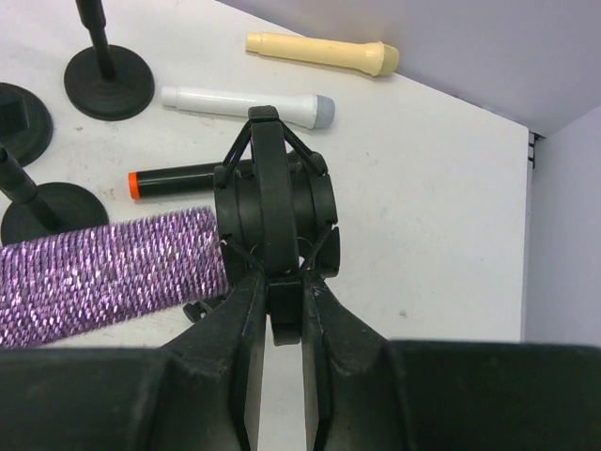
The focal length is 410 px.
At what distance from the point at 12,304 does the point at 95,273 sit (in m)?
0.029

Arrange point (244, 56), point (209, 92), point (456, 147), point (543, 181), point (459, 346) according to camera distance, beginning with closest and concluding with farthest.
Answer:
point (459, 346) < point (209, 92) < point (244, 56) < point (456, 147) < point (543, 181)

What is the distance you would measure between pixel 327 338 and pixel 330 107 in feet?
1.684

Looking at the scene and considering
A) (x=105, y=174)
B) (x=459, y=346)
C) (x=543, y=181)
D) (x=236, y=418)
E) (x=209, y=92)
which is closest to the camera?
(x=459, y=346)

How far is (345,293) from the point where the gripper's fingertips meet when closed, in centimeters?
39.2

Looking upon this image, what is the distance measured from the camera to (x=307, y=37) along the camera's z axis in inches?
24.03

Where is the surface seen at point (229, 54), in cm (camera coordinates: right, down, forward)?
(-10.5, -25.1, 59.6)

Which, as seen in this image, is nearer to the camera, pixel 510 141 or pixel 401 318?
pixel 401 318

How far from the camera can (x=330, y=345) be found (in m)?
0.077

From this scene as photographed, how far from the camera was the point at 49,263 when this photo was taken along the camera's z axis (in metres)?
0.148

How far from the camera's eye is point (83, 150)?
1.630 ft

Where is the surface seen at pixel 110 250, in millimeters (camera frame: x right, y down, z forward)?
(-72, 9, 152)

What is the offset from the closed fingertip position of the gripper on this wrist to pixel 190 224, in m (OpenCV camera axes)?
(-0.037, -0.019, 0.010)

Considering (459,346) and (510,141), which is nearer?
(459,346)

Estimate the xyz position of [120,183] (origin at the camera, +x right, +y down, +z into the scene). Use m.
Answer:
(-0.222, -0.052, 0.497)

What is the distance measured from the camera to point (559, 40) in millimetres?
561

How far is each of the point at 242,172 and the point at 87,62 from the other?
1.577 ft

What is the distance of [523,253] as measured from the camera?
624 millimetres

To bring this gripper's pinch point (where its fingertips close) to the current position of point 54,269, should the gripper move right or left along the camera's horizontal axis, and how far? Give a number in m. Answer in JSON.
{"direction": "left", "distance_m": 0.084}

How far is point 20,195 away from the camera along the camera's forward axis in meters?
0.344

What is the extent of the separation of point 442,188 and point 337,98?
211 mm

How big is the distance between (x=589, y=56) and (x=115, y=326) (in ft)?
2.340

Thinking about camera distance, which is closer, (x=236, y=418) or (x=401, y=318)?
(x=236, y=418)

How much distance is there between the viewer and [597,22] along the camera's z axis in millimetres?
526

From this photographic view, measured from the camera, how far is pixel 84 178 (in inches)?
19.18

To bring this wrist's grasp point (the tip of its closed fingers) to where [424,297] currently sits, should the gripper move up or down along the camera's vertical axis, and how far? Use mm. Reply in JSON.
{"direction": "down", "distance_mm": 79}

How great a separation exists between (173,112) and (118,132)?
75mm
